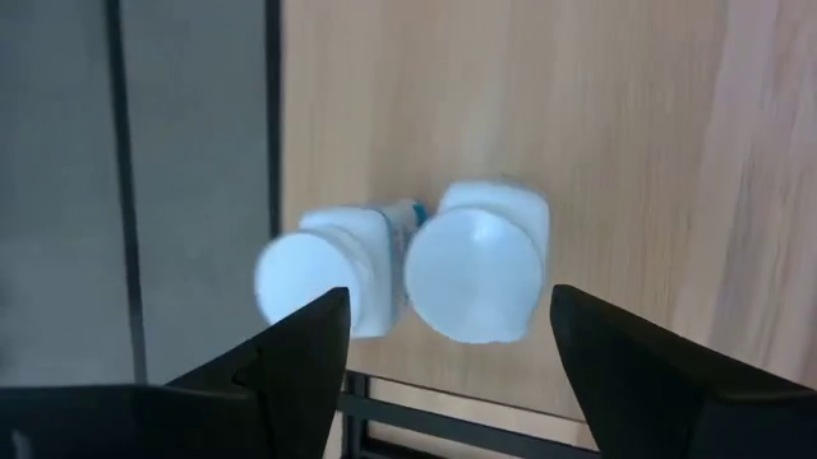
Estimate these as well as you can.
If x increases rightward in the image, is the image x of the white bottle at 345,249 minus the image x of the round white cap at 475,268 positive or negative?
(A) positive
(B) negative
B

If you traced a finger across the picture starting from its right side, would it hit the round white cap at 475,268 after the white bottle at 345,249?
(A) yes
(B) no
B

